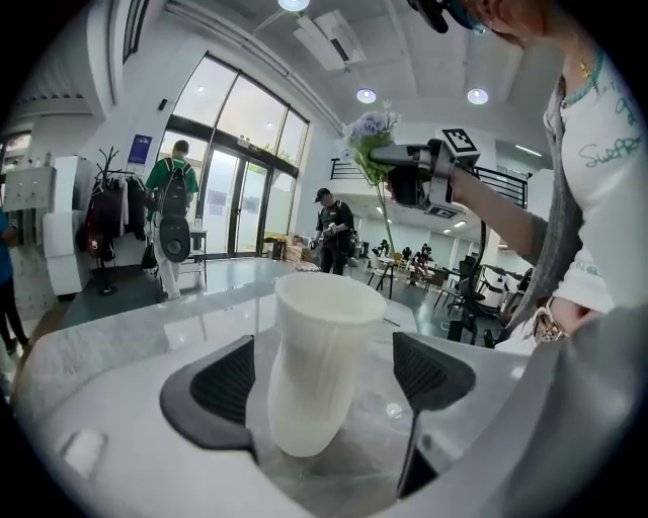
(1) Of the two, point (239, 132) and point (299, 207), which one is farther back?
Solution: point (299, 207)
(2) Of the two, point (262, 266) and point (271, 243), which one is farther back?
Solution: point (271, 243)
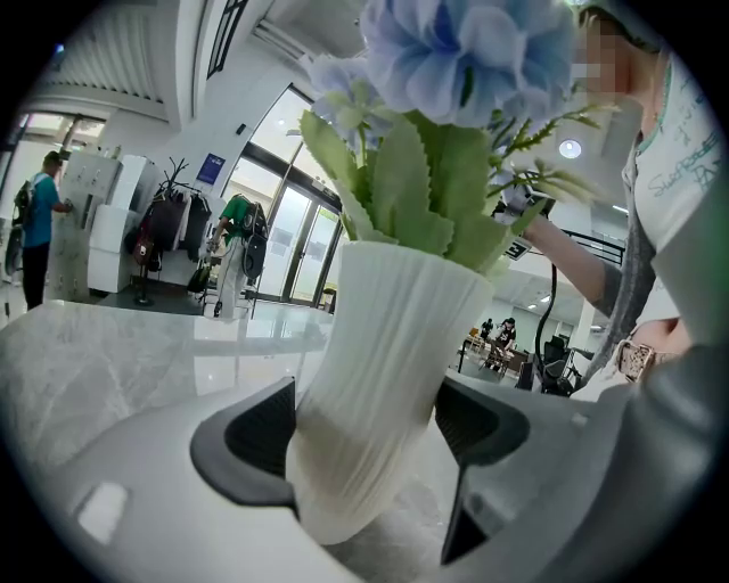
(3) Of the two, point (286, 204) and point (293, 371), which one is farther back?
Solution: point (286, 204)
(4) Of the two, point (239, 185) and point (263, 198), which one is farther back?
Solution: point (263, 198)
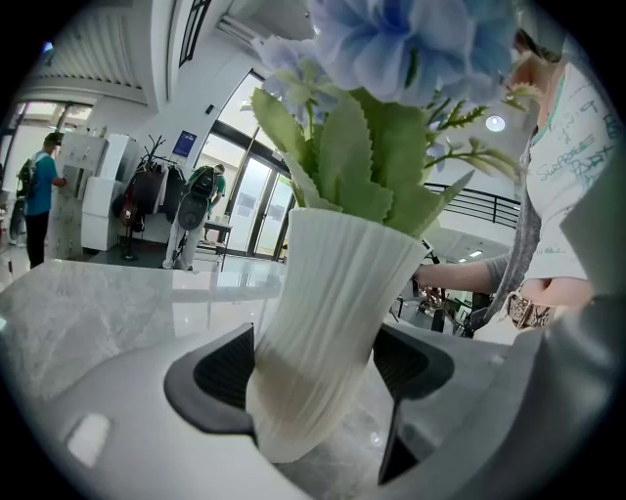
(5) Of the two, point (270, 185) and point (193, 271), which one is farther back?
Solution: point (270, 185)
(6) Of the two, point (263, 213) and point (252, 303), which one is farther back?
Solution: point (263, 213)
